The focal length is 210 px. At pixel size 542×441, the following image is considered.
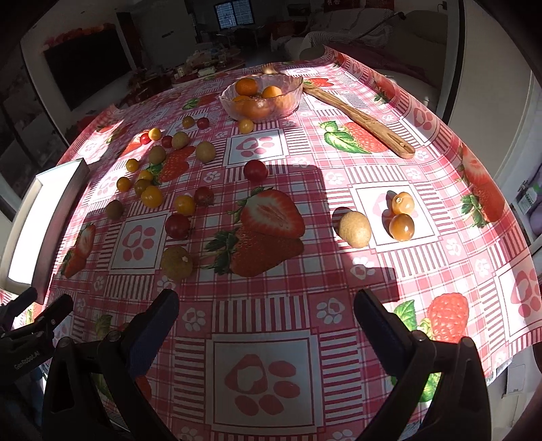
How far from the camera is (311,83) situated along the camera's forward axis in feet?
1.16

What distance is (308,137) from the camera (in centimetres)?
23.3

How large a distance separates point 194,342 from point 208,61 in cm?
214.3

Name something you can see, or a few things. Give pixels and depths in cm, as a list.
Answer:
- long wooden spoon (359, 117): 23.9 cm
- brownish fruit (177, 263): 14.3 cm

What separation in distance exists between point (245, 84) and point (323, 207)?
9.64 inches

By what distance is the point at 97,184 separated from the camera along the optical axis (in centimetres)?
28.2

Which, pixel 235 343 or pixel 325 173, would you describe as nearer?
pixel 235 343

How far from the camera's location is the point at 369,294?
9.4 centimetres

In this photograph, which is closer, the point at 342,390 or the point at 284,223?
the point at 342,390

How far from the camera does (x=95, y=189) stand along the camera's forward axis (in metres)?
0.27

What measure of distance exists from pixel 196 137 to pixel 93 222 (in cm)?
20.0

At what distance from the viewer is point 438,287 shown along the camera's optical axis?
116mm

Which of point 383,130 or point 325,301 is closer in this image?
point 325,301

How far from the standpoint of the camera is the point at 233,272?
0.15m

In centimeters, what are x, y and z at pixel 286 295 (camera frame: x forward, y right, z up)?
(13.8, 1.4, -4.4)

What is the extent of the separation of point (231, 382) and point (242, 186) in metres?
0.17

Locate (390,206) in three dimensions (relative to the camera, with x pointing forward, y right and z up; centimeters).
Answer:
(16.5, 11.4, 2.3)

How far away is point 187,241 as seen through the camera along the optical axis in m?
0.18
